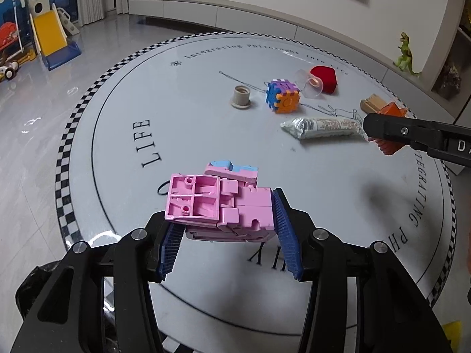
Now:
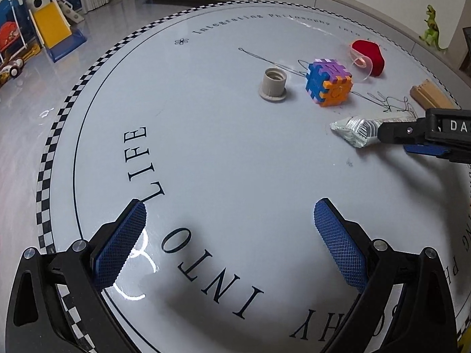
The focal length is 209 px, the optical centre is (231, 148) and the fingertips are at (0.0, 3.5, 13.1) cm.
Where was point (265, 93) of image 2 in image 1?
[234, 102]
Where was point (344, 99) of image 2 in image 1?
[294, 108]
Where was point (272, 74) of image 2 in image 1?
[240, 89]
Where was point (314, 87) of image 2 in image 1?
[271, 99]
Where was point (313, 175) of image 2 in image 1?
[263, 154]
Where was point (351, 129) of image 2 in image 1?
[294, 125]
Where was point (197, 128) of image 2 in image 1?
[185, 123]
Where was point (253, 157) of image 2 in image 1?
[222, 142]
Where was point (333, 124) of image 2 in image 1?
[282, 124]
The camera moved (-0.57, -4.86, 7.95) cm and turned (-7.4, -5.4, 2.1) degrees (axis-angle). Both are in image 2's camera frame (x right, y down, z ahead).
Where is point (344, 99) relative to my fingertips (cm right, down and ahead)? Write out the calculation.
Match in image 1: (294, 108)
Lens distortion: too large to triangulate
Depth by eye ≈ 20.8 cm
Right of the camera ≈ 12.8 cm
Down from the camera ≈ -5.6 cm
From the fingertips = (right, down, depth) − fingertips = (12.8, -5.6, 20.8) − (0.0, 3.5, 13.1) = (12.8, -9.1, 7.7) cm
Between the fingers? no
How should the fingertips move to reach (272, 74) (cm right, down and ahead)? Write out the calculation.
Match in image 1: (240, 89)
Lens distortion: too large to triangulate
Depth by eye ≈ 21.0 cm
Right of the camera ≈ 4.3 cm
Down from the camera ≈ -8.0 cm
From the fingertips = (right, down, depth) − fingertips = (4.3, -8.0, 21.0) − (0.0, 3.5, 13.1) = (4.3, -11.5, 7.9) cm
Between the fingers? no
